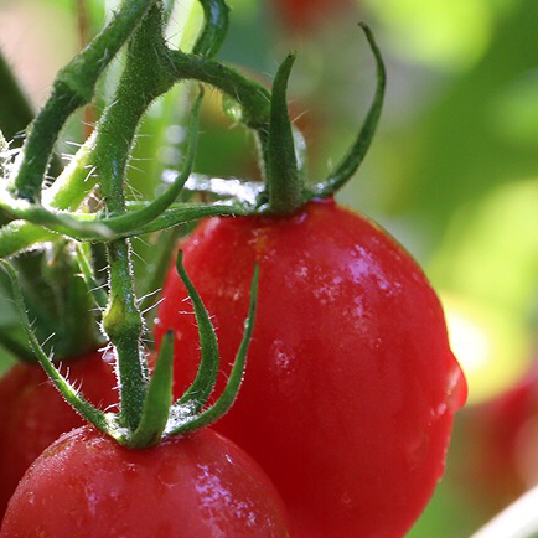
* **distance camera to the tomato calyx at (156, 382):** 21.7 cm.
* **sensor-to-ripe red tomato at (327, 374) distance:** 23.5 cm.
